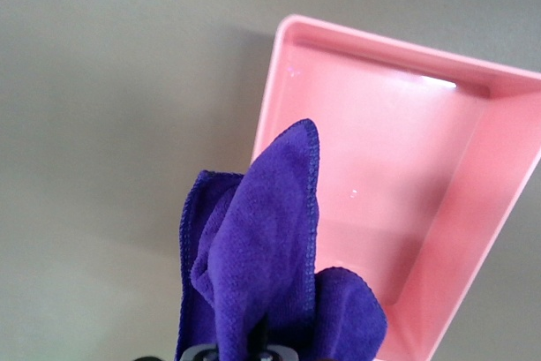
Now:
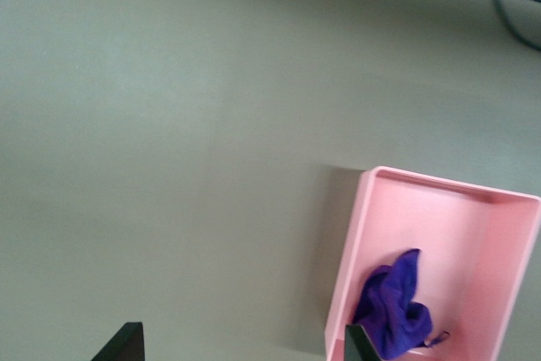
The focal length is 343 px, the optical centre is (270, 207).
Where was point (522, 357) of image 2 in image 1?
[493, 308]
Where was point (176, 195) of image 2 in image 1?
[17, 75]
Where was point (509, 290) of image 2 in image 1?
[488, 232]
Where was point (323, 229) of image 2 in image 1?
[234, 131]
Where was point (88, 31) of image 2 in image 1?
out of view
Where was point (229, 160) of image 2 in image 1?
[85, 17]
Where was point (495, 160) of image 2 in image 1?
[509, 24]
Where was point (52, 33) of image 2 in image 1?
out of view
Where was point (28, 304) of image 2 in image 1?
out of view
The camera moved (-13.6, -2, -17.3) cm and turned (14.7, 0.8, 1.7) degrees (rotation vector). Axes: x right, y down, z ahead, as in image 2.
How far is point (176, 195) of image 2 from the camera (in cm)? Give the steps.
Match in image 1: (17, 75)
Lens distortion: small
With the camera's turn undone = (17, 75) rotated by (-14.7, -0.8, -1.7) degrees = (22, 175)
Shift in x = 22 - 176 = -154 px
Pixels from centre = 22 - 270 = -248 px
Depth = (focal length × move right - pixels from centre × move ahead) / shift = (343 × (-13.6) - (-248) × (-17.3)) / (-154) = (-4664.8 - 4290.4) / (-154) = -8955.2 / (-154) = 58.2 cm
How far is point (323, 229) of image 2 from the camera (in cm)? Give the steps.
Match in image 1: (234, 131)
Lens distortion: small
With the camera's turn undone = (234, 131) rotated by (-14.7, -0.8, -1.7) degrees = (229, 221)
Shift in x = 229 - 323 = -94 px
Pixels from centre = 229 - 270 = -41 px
Depth = (focal length × move right - pixels from centre × move ahead) / shift = (343 × (-13.6) - (-41) × (-17.3)) / (-94) = (-4664.8 - 709.3) / (-94) = -5374.1 / (-94) = 57.2 cm
